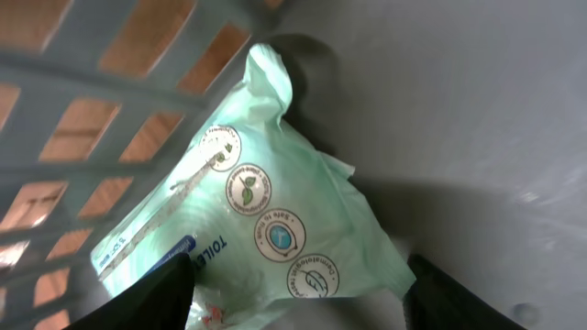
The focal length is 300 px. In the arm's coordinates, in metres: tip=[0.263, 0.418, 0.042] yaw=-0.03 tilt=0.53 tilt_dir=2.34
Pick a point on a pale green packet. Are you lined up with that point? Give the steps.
Pale green packet: pixel (268, 218)
Going straight down, the gripper lands at: (291, 271)
Offset right in the picture ≈ -0.002 m
Offset up in the picture ≈ 0.020 m
Picture right, in the arm's axes = (cos(yaw), sin(yaw)) = (cos(-0.03), sin(-0.03)) = (1.000, -0.030)
Picture up, in the arm's axes = (-sin(yaw), cos(yaw)) = (0.030, 1.000)
Move = offset right × picture right + offset up × picture up = -0.002 × (1.000, -0.030) + 0.020 × (0.030, 1.000) = (-0.001, 0.020) m
Target = tip + move = (0.263, 0.418) + (-0.001, 0.020) = (0.262, 0.438) m
Distance to move = √((-0.001)² + 0.020²) = 0.02002 m
Lined up (within 0.02 m)? 0.02002 ≥ 0.02, so no
